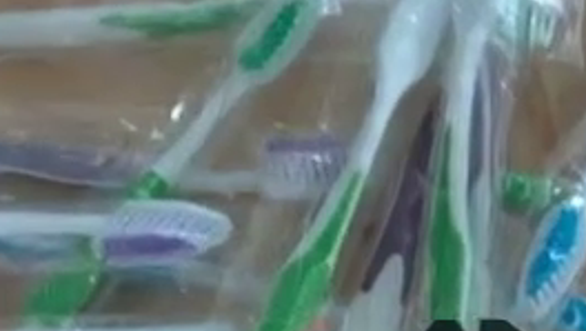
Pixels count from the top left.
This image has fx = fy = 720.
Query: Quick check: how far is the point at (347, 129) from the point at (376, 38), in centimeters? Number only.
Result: 2.8
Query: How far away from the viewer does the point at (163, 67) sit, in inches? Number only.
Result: 8.6
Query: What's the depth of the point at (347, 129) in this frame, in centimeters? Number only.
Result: 20.6
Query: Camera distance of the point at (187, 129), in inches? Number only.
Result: 8.4
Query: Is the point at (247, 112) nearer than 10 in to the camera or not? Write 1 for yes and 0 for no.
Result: 1
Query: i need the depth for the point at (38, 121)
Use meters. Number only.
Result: 0.220
